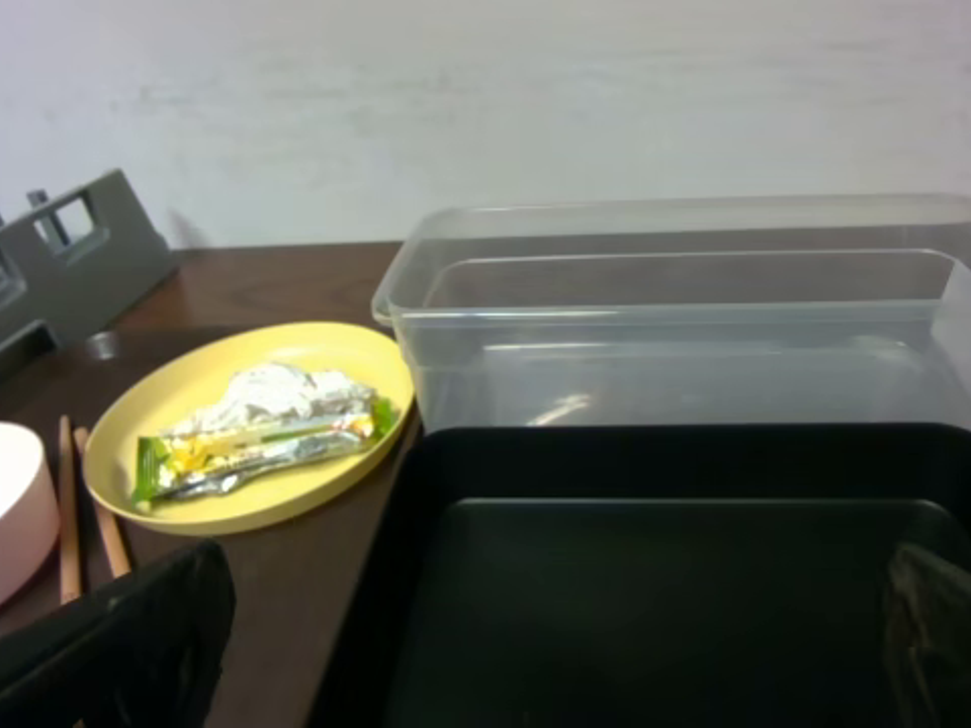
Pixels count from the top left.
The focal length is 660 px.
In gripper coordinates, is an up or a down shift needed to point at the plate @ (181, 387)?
down
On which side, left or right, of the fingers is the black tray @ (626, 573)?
right
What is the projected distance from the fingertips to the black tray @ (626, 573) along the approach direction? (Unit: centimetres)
~15.6 centimetres
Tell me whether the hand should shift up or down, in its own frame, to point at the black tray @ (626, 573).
down
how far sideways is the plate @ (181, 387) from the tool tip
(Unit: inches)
left by 9.4 inches
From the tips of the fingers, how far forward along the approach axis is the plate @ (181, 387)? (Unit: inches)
~12.0 inches
